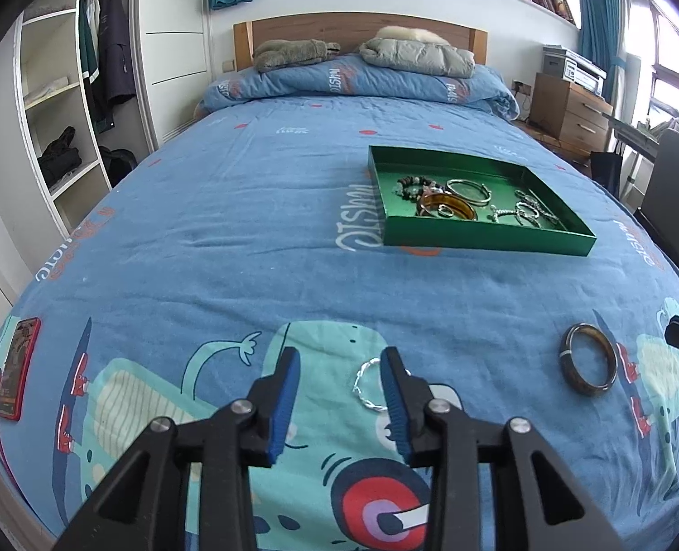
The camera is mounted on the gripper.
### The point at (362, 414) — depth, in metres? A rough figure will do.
0.17 metres

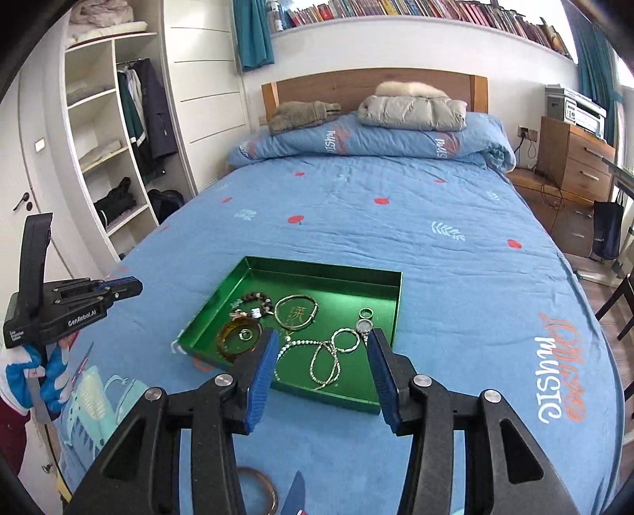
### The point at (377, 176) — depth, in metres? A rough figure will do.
0.85 metres

